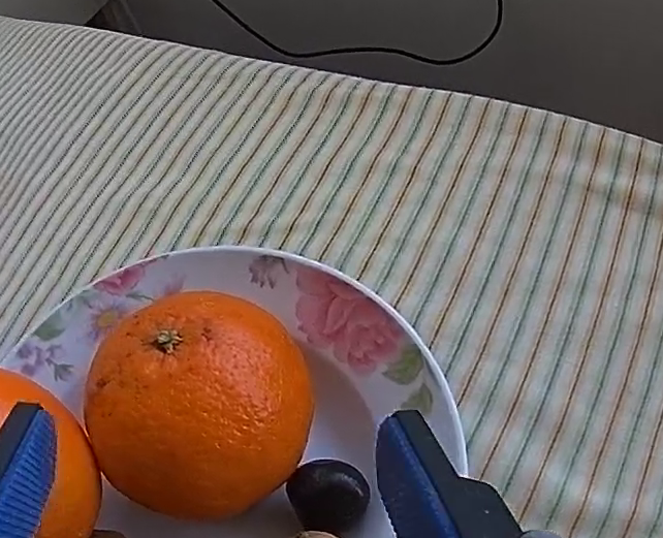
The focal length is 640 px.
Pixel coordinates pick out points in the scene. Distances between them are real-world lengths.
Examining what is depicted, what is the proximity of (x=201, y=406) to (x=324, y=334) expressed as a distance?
0.206 feet

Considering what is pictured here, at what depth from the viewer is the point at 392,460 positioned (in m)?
0.11

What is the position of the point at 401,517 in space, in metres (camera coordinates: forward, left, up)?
(0.103, -0.013, -0.043)

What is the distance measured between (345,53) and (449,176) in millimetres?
320

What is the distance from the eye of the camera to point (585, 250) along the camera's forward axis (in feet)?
0.80

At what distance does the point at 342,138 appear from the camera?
0.969 feet

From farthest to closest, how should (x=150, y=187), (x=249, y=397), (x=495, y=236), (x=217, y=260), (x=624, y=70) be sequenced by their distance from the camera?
(x=624, y=70), (x=150, y=187), (x=495, y=236), (x=217, y=260), (x=249, y=397)

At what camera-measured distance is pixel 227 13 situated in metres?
0.57

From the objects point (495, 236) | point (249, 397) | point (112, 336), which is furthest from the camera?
point (495, 236)

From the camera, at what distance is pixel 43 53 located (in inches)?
15.07

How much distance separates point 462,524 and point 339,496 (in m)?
0.10

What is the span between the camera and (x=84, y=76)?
0.35 metres

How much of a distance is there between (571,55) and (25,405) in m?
0.46

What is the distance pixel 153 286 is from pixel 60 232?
91 mm

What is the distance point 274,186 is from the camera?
28.6 cm

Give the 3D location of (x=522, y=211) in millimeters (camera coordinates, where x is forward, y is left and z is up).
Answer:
(258, -81, 23)

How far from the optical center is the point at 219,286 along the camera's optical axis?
0.23m

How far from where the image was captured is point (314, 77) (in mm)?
321

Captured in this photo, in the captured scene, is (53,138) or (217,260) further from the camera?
(53,138)

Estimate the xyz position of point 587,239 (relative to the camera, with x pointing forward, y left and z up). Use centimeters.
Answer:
(24.5, -10.6, 1.2)

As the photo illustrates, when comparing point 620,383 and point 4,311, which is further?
point 4,311

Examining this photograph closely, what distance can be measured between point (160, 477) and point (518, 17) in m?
0.42

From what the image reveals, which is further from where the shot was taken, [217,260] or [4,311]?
[4,311]
